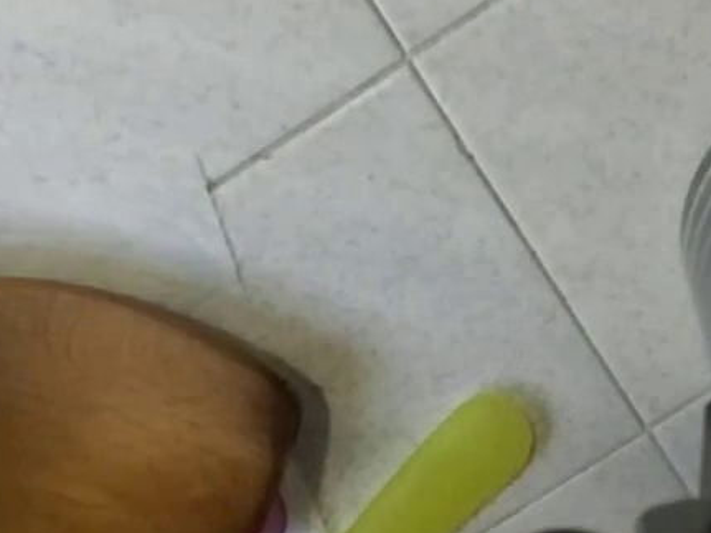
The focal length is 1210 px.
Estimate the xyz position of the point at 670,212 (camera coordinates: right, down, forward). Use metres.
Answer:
(0.077, -0.014, 0.289)

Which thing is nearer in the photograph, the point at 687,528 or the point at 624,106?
the point at 687,528

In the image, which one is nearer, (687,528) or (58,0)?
(687,528)

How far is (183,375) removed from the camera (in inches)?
11.32

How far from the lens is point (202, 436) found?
286 millimetres

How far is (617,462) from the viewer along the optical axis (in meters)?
0.302

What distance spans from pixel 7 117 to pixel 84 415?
70 millimetres

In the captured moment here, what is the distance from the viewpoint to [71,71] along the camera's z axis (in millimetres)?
291

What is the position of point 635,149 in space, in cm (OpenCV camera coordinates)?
(6.7, -2.8, 28.7)

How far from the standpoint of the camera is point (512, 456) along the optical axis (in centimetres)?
29.8

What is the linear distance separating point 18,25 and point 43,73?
1.1 cm

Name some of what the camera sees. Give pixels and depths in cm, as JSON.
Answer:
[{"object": "yellow-green spoon", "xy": [378, 520], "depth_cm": 30.0}, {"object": "wooden spoon", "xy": [81, 443], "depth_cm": 28.6}]

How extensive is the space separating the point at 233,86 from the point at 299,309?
5.4 cm

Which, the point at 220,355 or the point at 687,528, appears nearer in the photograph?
the point at 687,528

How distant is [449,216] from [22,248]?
100 mm

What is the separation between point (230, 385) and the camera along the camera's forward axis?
28.7cm

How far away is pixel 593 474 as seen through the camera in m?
0.303

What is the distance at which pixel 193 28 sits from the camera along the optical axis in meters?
0.288
